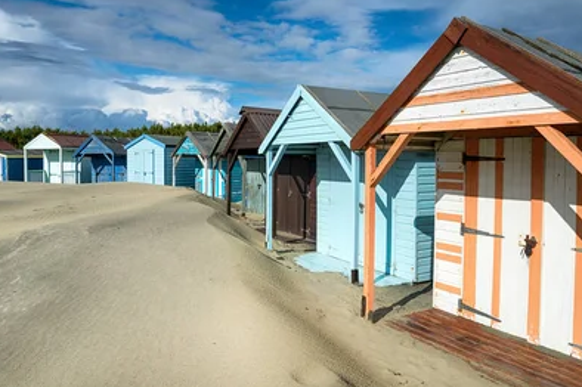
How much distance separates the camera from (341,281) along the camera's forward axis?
987 centimetres

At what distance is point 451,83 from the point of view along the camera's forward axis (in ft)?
18.8

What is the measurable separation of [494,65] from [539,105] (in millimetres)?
719

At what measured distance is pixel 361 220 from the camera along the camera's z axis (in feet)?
35.5

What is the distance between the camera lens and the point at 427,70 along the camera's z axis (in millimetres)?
5925

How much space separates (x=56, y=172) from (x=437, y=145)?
107ft

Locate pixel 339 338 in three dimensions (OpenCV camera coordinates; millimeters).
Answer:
(642, 1975, 6658)

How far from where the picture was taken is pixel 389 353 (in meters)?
6.16

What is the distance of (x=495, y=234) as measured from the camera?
21.8 feet

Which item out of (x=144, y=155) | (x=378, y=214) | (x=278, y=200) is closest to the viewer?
(x=378, y=214)

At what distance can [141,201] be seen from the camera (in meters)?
19.7

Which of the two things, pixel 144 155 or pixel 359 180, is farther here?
pixel 144 155

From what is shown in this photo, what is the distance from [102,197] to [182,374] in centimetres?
1874

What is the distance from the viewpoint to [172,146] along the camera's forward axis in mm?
27755

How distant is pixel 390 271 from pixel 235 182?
48.4 feet

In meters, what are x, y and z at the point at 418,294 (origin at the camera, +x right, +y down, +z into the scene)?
(2.28, 1.81, 8.85)

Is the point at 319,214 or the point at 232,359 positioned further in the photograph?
the point at 319,214

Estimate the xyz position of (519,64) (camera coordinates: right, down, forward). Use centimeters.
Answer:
(228, -130, 489)

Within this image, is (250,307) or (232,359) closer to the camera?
(232,359)

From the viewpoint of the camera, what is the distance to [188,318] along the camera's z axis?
662cm

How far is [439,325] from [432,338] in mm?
525

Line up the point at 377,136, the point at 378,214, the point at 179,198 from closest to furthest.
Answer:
the point at 377,136 < the point at 378,214 < the point at 179,198

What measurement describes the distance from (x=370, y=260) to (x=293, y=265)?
4.34m
